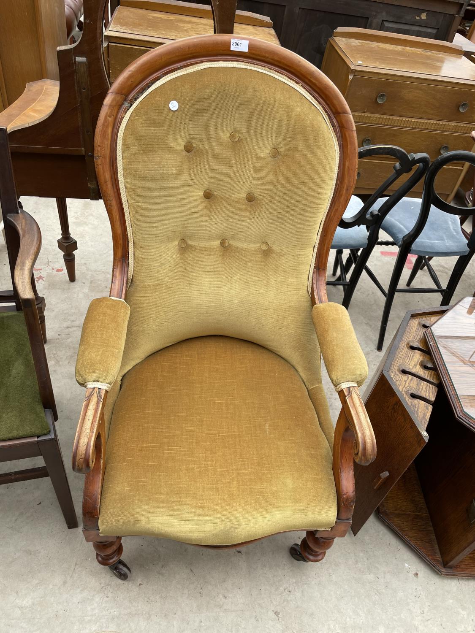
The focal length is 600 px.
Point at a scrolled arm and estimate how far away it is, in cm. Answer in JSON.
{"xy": [346, 378], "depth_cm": 128.1}
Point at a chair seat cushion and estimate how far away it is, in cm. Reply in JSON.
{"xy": [215, 448], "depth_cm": 130.6}
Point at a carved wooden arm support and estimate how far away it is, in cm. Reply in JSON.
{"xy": [351, 447], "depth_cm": 128.4}
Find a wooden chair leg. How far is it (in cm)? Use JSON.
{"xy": [391, 293], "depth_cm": 220.0}
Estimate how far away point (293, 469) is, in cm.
128.5
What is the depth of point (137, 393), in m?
1.39
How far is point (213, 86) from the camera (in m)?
1.24
